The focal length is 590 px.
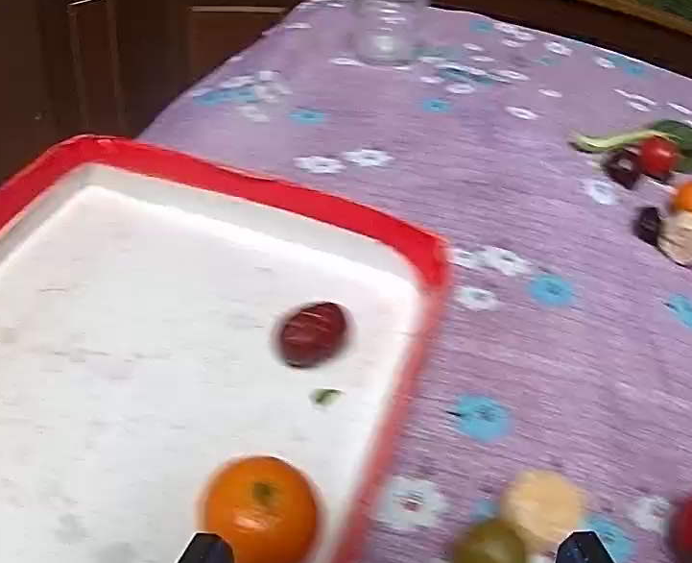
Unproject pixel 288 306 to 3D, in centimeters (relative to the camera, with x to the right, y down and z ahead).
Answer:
(-2.4, 1.0, 24.9)

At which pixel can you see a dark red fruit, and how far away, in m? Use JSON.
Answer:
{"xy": [313, 333], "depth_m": 0.217}

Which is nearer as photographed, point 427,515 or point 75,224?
point 427,515

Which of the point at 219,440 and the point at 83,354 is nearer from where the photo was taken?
the point at 219,440

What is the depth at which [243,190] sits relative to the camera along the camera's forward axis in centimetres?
27.9

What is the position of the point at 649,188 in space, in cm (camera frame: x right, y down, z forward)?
(21.7, -7.5, 38.9)

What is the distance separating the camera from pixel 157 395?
0.205 meters

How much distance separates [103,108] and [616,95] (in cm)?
127.8

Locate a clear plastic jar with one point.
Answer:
(390, 14)

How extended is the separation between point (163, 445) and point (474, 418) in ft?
0.386

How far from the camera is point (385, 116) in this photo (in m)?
0.422

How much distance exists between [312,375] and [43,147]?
1.468 metres

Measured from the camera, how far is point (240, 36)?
4.356 ft

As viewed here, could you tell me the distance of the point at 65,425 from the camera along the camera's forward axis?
0.190m

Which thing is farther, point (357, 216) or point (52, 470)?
point (357, 216)

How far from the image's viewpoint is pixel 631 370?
24.8 centimetres

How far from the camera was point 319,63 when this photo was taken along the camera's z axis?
1.639 ft

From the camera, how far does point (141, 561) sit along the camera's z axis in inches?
6.16

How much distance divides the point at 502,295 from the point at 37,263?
0.729 feet
